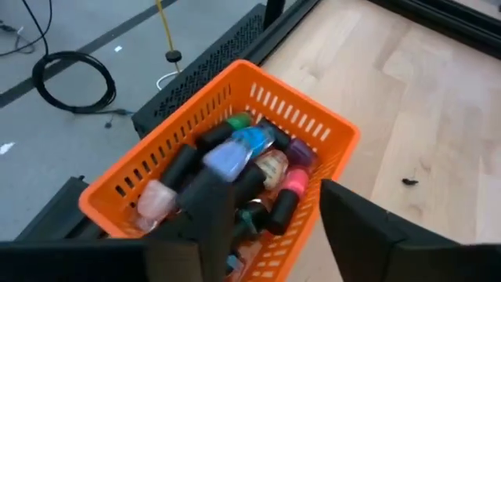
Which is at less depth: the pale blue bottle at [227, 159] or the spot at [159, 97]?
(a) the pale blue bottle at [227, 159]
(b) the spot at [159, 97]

(a) the pale blue bottle at [227, 159]

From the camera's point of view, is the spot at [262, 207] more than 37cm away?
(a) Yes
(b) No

(b) No

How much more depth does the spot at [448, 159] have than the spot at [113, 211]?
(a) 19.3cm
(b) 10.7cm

(b) 10.7cm

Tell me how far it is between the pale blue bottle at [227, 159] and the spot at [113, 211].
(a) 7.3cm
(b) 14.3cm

(a) 7.3cm

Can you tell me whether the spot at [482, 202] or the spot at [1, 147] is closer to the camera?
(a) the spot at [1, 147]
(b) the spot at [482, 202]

(b) the spot at [482, 202]

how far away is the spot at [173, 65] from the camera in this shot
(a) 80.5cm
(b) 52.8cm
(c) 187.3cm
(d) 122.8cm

(d) 122.8cm

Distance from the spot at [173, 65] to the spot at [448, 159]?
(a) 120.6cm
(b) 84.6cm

(a) 120.6cm

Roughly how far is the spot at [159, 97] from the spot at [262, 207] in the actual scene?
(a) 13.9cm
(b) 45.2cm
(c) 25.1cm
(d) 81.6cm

(b) 45.2cm

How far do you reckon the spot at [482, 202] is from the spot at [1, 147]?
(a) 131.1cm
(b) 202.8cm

(a) 131.1cm

